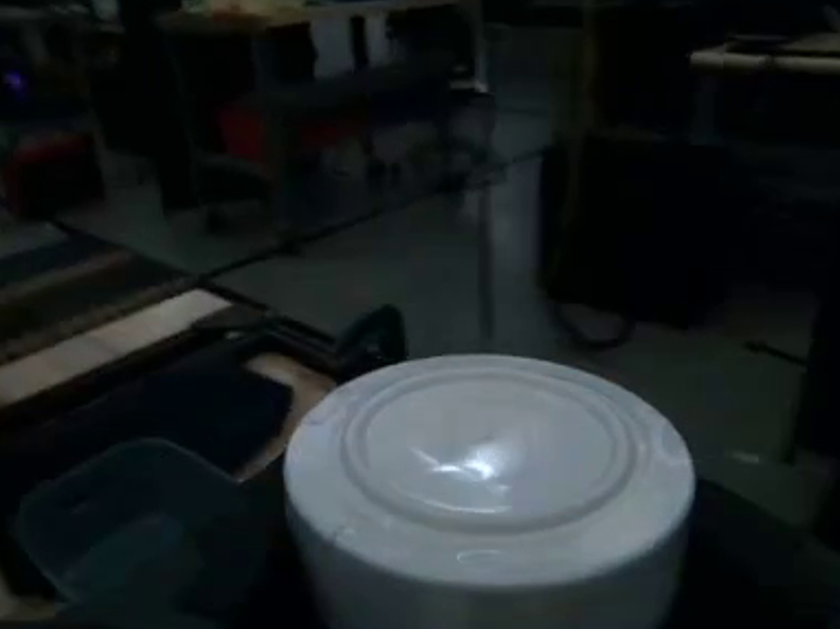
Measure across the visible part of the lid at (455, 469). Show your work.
Real size ~ 4.3 cm
Opposite edges: (286, 469), (689, 469)
Apparent size = 689 - 286 = 403 px
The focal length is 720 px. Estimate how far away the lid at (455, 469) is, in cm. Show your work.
Depth = focal length * real size / apparent size = 720 * 4.3 / 403 = 7.7 cm
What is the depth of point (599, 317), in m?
2.475
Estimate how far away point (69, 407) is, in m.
0.602
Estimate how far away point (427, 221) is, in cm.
341.4
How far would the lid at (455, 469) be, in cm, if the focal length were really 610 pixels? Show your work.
Depth = focal length * real size / apparent size = 610 * 4.3 / 403 = 6.5 cm
